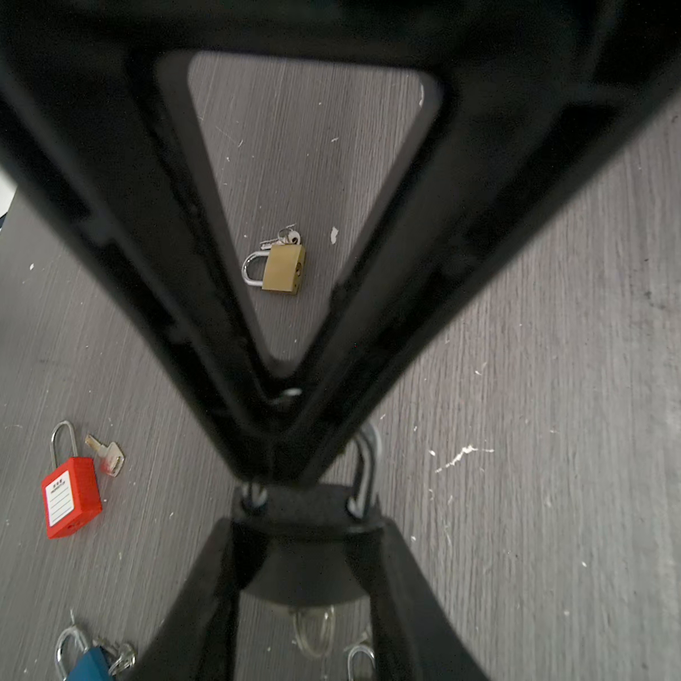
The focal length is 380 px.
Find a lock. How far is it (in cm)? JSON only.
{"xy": [70, 486], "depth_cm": 30.3}
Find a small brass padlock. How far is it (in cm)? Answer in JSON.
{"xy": [285, 251], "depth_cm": 28.9}
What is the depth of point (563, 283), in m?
0.212
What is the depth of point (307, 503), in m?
0.084
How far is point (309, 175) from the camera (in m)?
0.313
